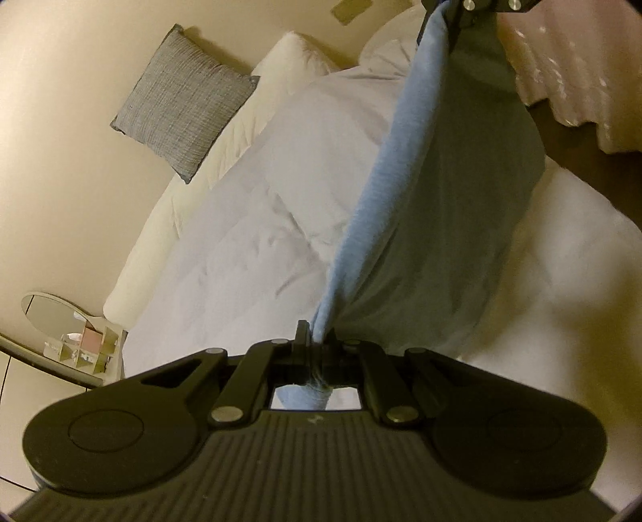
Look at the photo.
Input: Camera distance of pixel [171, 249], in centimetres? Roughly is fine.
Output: 101 cm
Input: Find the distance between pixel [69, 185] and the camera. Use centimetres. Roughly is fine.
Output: 88 cm
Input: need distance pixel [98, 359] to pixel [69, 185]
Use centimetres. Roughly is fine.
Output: 106 cm
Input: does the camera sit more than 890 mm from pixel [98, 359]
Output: yes
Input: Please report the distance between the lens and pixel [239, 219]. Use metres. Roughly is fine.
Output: 0.75 m
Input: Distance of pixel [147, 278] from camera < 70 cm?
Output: no
